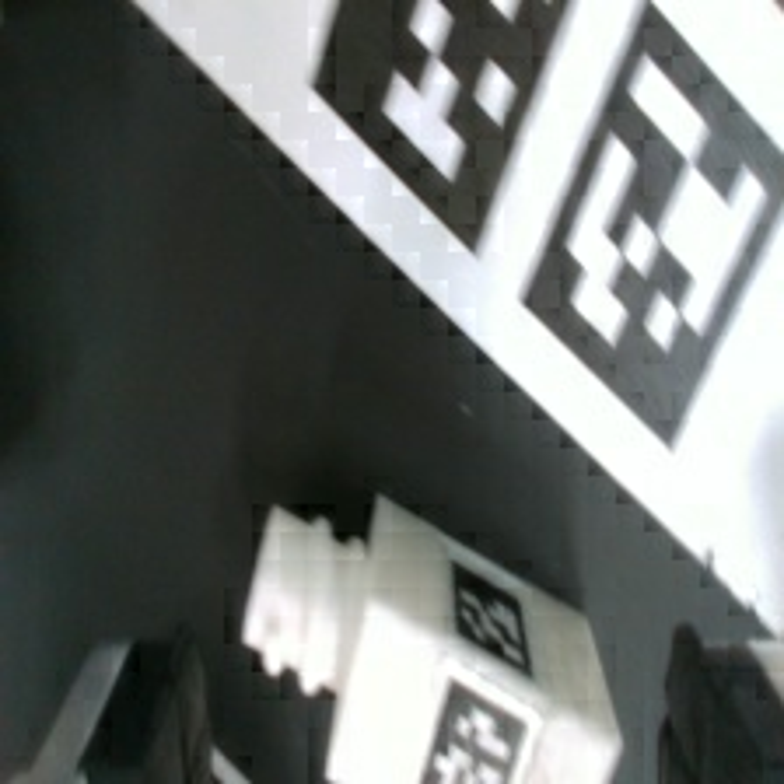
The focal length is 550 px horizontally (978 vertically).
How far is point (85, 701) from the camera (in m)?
0.073
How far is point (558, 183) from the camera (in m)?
0.136
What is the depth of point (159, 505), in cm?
15.5
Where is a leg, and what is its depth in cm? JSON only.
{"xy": [414, 659], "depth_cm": 12.8}
